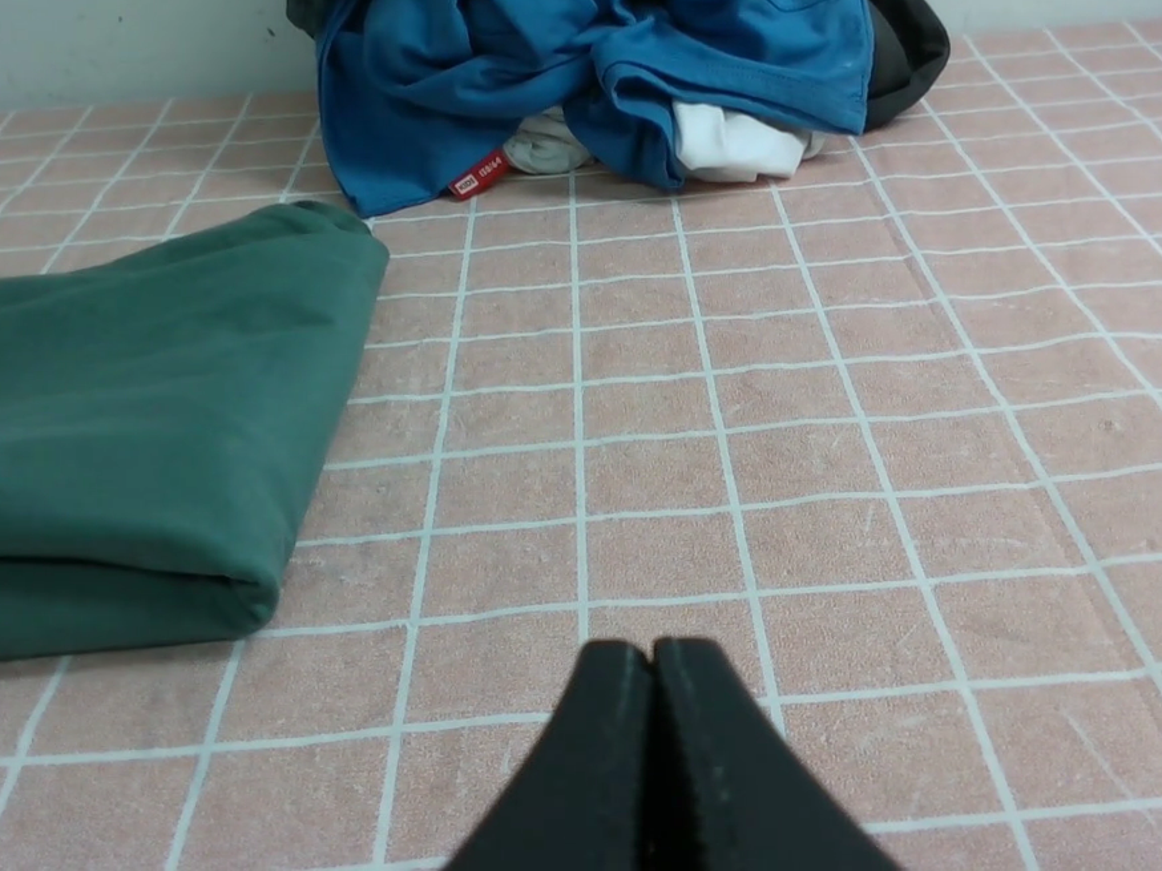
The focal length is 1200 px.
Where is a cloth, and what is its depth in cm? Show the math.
Position in the image: (618, 17)
Opposite edges: (320, 70), (868, 21)
Span in the image = sqrt((868 - 320)^2 + (70 - 21)^2) = 550 px
Actual span: about 26.7 cm
Depth = focal length * actual span / span in the image = 1200 * 26.7 / 550 = 58.3 cm
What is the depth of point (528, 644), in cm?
34.0
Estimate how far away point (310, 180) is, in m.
0.633
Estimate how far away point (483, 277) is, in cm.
52.6
